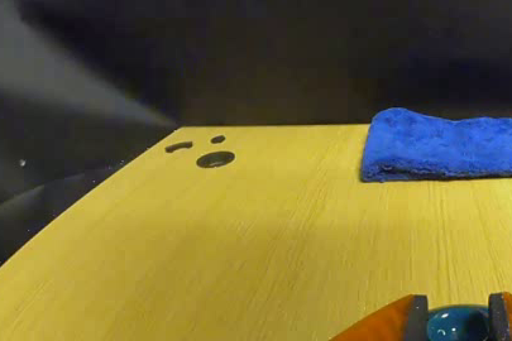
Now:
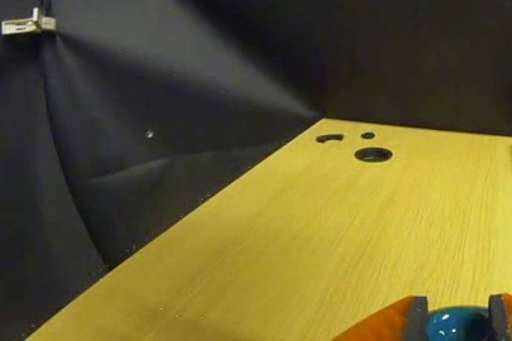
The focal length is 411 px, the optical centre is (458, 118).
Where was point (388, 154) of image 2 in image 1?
[231, 158]
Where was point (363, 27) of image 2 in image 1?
[190, 25]
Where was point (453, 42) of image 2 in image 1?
[279, 28]
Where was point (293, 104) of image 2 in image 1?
[150, 115]
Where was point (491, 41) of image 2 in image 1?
[318, 21]
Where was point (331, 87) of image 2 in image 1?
[182, 94]
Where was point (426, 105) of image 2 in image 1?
[268, 101]
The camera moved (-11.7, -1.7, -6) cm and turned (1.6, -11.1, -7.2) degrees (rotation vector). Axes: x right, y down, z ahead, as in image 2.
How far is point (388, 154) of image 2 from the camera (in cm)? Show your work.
Match in image 1: (231, 158)
Lens distortion: too large to triangulate
Depth by eye ≈ 63.1 cm
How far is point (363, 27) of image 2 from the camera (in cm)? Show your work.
Match in image 1: (190, 25)
Lens distortion: too large to triangulate
Depth by eye ≈ 61.9 cm
